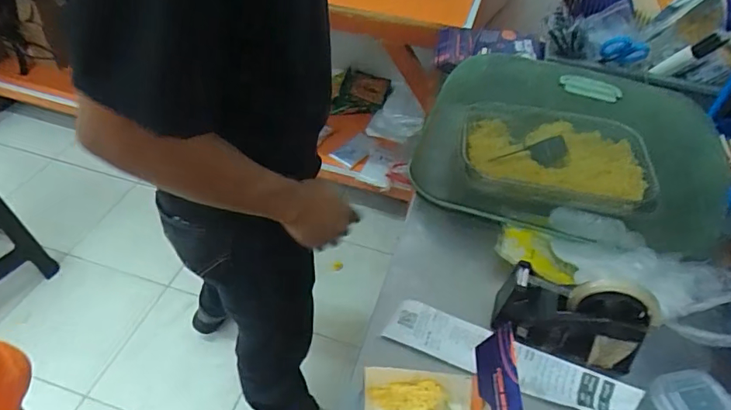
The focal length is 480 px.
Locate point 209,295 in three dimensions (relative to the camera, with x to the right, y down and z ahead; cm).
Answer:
(-43.4, 25.2, 132.6)

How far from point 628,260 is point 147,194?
1.712m

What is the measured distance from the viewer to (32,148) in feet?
6.576

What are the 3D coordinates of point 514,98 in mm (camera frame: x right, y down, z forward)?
(253, -182, 826)

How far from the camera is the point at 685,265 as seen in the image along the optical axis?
24.57 inches

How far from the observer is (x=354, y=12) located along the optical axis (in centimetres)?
118.2

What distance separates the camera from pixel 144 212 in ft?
6.093

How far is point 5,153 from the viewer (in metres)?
2.025

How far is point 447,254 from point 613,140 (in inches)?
14.11

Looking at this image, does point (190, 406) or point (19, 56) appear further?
point (19, 56)

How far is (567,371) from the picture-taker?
0.552 m

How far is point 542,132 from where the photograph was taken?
0.822 meters

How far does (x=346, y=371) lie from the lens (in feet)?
4.425

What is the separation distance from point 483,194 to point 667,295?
268 mm

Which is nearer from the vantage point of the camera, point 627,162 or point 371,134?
point 627,162

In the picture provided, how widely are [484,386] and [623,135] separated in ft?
1.869

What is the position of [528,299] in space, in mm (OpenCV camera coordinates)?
(187, 109, 554)

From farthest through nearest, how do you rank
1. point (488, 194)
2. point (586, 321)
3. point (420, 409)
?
point (488, 194) > point (586, 321) > point (420, 409)

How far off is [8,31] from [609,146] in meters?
2.321

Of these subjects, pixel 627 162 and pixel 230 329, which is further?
pixel 230 329

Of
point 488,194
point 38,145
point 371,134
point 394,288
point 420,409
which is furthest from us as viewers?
point 38,145

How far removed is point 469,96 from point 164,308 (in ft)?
3.877

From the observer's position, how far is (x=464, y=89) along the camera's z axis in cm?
81.8
